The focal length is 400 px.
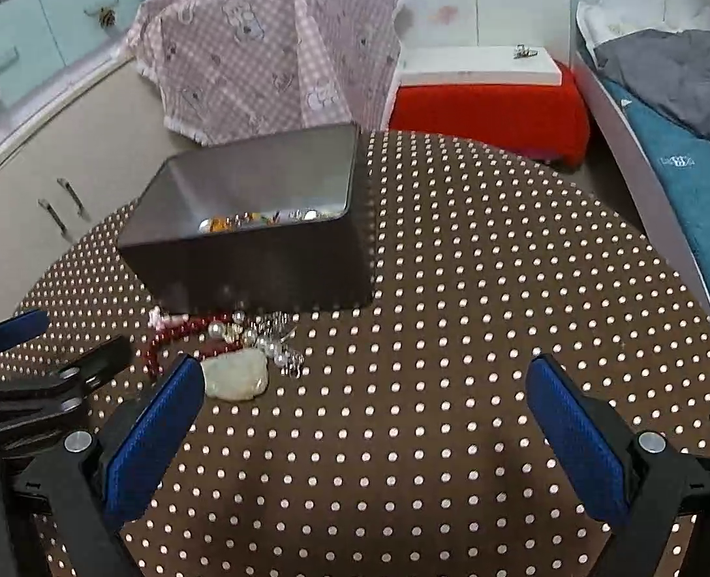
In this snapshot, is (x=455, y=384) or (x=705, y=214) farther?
(x=705, y=214)

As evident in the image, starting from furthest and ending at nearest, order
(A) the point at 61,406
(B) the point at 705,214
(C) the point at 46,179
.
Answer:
(C) the point at 46,179 > (B) the point at 705,214 > (A) the point at 61,406

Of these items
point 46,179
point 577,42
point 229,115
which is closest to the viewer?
point 46,179

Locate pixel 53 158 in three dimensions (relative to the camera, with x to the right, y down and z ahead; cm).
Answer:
(-64.4, -25.4, 64.7)

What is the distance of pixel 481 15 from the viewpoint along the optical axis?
3.965ft

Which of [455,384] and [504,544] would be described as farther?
[455,384]

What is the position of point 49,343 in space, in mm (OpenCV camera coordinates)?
(-247, 52, 257)

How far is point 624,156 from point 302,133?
0.996 metres

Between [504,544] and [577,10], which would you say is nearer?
[504,544]

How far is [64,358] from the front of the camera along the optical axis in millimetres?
245

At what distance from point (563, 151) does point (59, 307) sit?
4.772 ft

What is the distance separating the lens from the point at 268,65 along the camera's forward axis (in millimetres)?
828

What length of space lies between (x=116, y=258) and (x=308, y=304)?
0.653ft

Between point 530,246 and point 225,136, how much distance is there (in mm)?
988

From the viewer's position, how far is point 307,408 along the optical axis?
0.197 meters

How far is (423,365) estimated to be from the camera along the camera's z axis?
202mm

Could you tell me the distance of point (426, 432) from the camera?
0.177m

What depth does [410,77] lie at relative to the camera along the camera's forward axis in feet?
3.978

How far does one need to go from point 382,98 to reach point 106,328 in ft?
3.768

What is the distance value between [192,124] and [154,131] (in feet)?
0.371

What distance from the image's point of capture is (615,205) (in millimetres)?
1165

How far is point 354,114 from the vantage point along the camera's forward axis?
0.982m

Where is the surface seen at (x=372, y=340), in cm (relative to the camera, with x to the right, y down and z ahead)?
(0.9, 2.8, 21.6)
